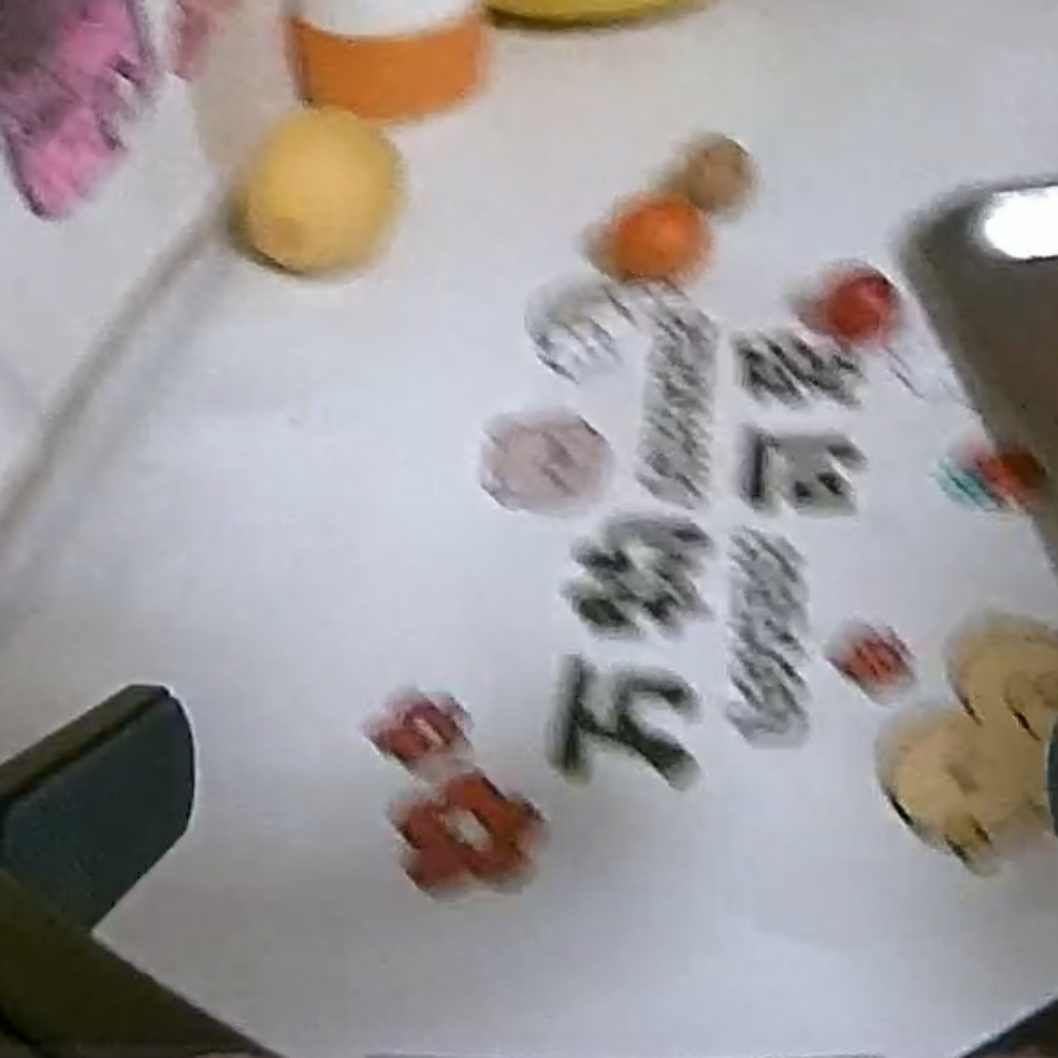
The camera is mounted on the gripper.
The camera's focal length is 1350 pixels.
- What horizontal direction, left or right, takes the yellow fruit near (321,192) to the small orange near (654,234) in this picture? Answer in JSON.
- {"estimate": "right"}
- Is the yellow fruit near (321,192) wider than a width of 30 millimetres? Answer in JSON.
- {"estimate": true}
